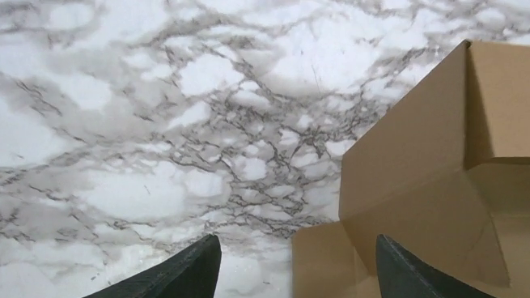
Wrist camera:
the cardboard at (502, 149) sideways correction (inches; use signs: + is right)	3.6
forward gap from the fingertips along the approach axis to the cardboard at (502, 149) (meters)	0.034
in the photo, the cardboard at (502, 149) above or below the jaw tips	above
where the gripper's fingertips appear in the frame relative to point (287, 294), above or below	above
